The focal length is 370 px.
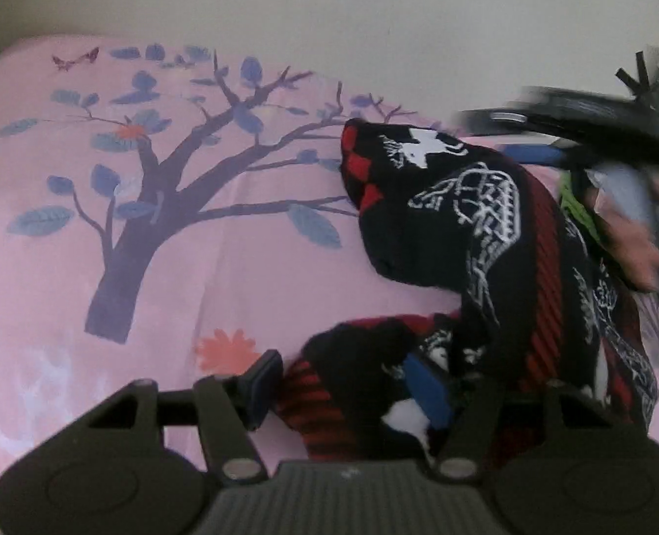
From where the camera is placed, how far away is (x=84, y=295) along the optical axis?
0.487 ft

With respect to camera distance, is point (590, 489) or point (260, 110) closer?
point (590, 489)

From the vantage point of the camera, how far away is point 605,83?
1.310ft

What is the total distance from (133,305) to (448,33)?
1.498ft

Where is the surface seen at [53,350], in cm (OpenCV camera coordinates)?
(-12.4, 3.6, 12.5)

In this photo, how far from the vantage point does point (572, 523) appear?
0.04 meters

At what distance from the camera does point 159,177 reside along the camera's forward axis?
8.64 inches

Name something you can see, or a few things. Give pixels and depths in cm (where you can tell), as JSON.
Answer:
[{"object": "black-and-red garment", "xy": [468, 230]}, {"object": "pink bedsheet", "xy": [95, 280], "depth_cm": 15.6}]

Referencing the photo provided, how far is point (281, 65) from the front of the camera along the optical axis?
41.4 cm

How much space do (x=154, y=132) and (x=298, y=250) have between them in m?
0.15

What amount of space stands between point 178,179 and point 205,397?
181mm

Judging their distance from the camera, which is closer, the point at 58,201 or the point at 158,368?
the point at 158,368

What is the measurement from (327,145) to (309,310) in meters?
0.19

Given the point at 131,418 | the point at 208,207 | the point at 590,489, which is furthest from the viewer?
the point at 208,207

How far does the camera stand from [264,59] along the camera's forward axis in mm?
405

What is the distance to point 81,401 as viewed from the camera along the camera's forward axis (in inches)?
4.66

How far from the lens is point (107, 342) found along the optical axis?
0.460 ft

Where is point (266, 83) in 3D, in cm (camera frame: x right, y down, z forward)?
(-7.5, -21.5, 38.6)
